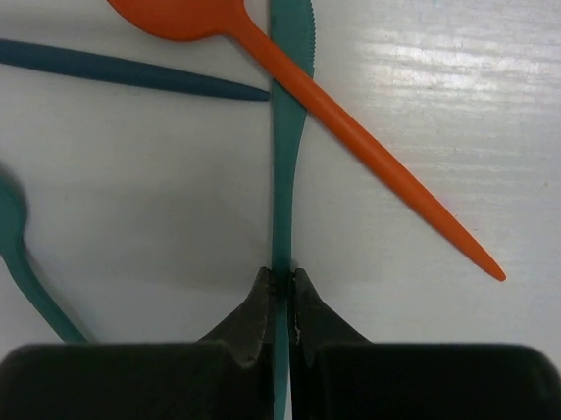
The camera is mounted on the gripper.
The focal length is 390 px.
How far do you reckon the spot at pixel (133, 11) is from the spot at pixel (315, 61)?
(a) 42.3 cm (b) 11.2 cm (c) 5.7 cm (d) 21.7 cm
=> c
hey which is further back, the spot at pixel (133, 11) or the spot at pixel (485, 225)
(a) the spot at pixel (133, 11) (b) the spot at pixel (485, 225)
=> b
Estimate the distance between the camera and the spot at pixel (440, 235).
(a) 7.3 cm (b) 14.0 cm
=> b
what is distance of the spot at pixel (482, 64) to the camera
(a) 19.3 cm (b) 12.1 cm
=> b
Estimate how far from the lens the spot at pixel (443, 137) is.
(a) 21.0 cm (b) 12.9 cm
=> b
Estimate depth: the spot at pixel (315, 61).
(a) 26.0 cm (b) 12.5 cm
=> b
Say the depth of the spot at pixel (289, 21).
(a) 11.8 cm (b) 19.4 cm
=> a
